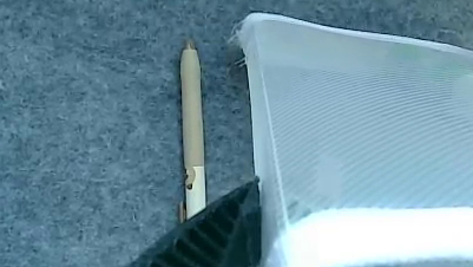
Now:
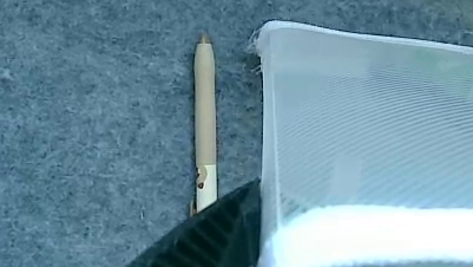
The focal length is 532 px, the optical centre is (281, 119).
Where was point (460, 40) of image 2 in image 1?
[437, 38]
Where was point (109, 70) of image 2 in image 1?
[98, 77]
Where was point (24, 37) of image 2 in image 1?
[15, 48]
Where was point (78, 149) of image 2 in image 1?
[70, 155]
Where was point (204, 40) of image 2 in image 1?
[189, 46]
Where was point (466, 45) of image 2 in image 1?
[443, 42]
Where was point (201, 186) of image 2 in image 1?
[189, 187]
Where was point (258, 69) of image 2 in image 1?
[243, 72]
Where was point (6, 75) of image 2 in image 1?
out of view
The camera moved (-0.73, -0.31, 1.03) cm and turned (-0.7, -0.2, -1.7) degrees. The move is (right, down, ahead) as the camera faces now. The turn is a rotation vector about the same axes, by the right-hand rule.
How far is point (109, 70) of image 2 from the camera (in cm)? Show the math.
Match in image 1: (98, 77)
Lens distortion: small
Corrected for the turn = (98, 77) rotated by (0.7, 0.2, 1.7) degrees = (101, 65)
Parallax in x = 101 − 109 = -8 px, too small to triangulate
Depth ≈ 28.7 cm
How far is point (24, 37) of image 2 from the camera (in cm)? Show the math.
Match in image 1: (15, 48)
Lens distortion: small
Corrected for the turn = (15, 48) rotated by (0.7, 0.2, 1.7) degrees = (19, 34)
Parallax in x = 19 − 24 = -5 px, too small to triangulate
Depth ≈ 28.7 cm
